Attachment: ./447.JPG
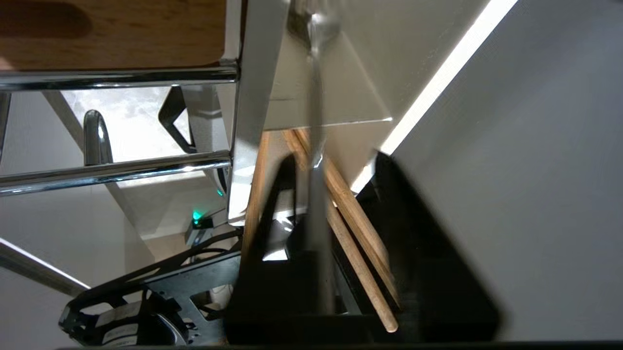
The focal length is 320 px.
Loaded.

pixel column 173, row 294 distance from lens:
15.4 inches
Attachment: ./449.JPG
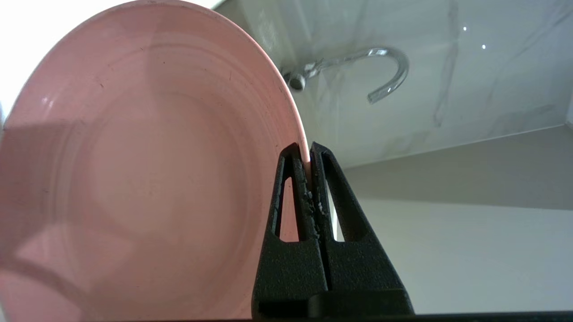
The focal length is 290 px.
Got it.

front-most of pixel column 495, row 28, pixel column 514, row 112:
Pixel column 495, row 28
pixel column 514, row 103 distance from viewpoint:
30.0 inches
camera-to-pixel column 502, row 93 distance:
29.5 inches
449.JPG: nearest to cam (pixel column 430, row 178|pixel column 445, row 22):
Pixel column 445, row 22
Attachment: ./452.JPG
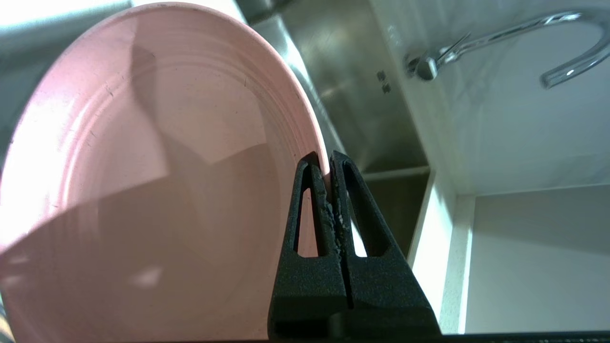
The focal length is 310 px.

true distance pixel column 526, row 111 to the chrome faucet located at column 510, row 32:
7.2 inches
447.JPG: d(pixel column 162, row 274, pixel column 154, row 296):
1.4 inches
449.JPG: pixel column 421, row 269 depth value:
27.7 inches
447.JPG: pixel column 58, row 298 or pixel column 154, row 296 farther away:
Pixel column 58, row 298
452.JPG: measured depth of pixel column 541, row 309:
22.0 inches
